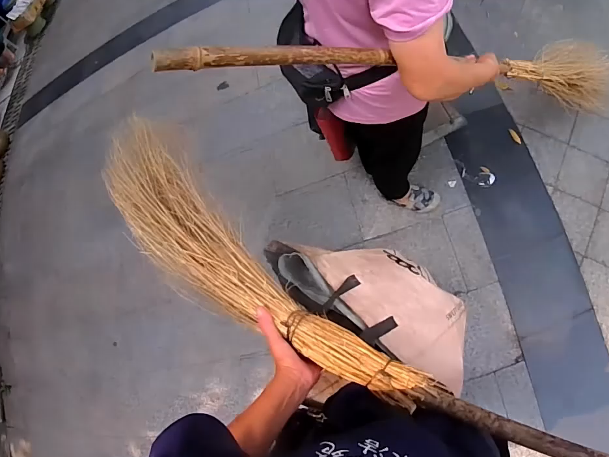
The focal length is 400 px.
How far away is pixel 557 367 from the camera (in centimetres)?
111.7

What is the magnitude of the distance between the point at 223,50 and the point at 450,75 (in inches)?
13.88

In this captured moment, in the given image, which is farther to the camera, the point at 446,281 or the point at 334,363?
the point at 446,281

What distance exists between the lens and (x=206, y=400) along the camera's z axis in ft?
4.918

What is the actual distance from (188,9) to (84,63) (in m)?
1.029

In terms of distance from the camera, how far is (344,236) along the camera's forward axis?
151.7 centimetres

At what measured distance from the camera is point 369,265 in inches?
31.37

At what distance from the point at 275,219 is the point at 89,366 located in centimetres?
129.7

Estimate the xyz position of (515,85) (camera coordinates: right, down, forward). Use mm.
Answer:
(872, -589, 1420)

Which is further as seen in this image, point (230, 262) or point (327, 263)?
point (327, 263)

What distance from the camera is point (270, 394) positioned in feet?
1.630

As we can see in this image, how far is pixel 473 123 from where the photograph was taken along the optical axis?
1444 millimetres

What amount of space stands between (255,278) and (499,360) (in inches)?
40.58

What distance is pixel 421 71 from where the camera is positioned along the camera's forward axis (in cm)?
54.2

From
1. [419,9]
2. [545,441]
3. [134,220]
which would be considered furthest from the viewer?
[134,220]

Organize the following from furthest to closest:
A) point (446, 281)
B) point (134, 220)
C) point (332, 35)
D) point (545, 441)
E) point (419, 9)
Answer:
point (446, 281) > point (134, 220) > point (332, 35) > point (419, 9) > point (545, 441)

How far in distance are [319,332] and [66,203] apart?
2077mm

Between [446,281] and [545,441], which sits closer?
[545,441]

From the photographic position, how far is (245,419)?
18.16 inches

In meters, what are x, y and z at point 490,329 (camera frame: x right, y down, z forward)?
(0.635, 0.367, 1.257)

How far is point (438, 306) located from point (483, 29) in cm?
150.9

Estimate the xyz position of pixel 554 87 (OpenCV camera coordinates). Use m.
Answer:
(0.746, -0.417, 0.979)

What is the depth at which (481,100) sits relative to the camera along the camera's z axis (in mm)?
1448
